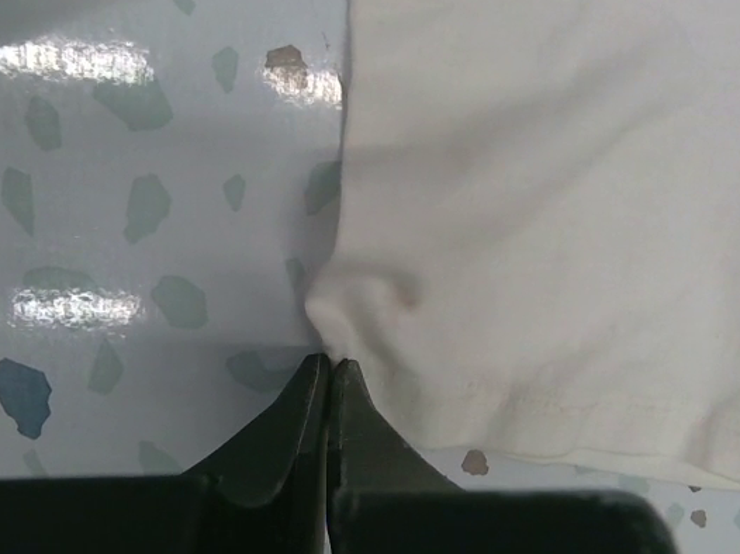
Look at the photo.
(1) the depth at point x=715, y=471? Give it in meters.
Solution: About 0.195 meters.
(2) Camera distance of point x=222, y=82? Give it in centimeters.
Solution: 12.7 centimeters or so.
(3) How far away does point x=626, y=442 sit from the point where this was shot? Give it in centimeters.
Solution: I'd say 18.3 centimeters.
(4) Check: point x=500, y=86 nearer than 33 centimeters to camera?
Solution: yes
